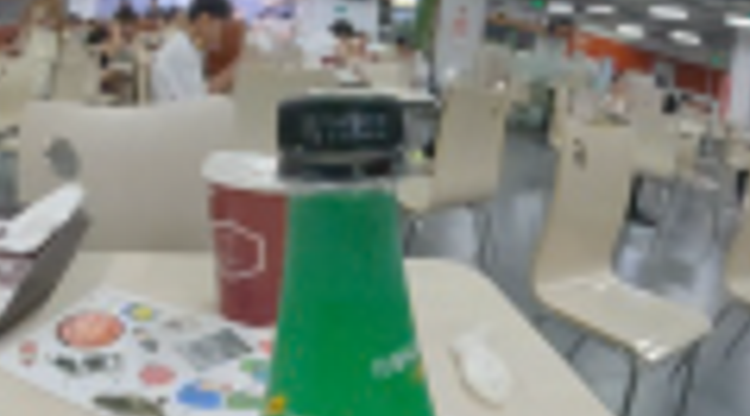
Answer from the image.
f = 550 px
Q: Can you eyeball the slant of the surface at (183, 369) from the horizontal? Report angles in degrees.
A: 1
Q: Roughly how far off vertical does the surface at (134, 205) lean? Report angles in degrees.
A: 20
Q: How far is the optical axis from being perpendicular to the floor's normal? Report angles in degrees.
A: 17
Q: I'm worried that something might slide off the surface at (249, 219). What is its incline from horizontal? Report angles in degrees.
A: 87
